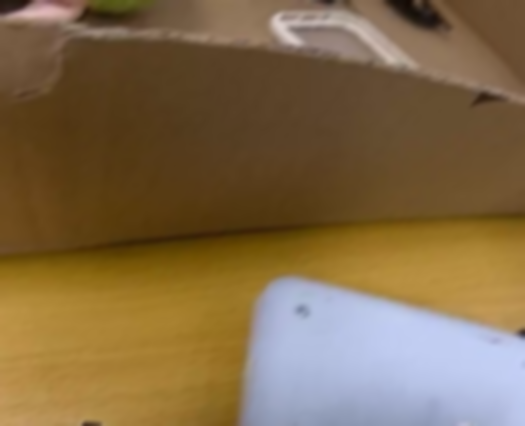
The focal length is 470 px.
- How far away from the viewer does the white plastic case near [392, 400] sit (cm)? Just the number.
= 11.4
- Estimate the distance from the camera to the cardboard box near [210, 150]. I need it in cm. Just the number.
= 12.1
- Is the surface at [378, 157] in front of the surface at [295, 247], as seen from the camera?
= yes
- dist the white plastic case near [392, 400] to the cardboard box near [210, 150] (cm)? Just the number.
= 8.3
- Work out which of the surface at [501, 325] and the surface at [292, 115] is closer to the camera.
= surface at [292, 115]
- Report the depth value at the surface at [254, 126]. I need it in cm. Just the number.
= 11.7
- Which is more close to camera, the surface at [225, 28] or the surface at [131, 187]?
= surface at [131, 187]
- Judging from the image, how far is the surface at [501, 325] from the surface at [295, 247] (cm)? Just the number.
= 9.8
